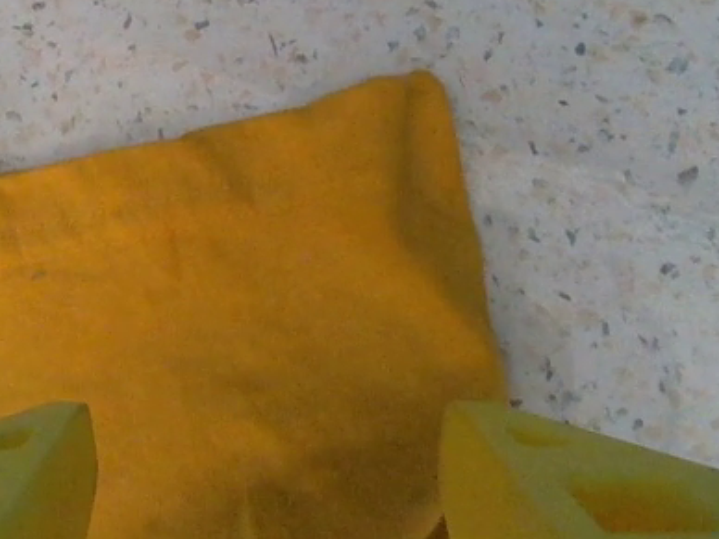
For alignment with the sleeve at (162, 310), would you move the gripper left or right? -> left
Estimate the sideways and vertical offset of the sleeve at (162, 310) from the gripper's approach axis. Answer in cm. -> left: 2.2, down: 2.5
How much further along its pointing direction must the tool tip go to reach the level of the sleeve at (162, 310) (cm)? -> 5.9
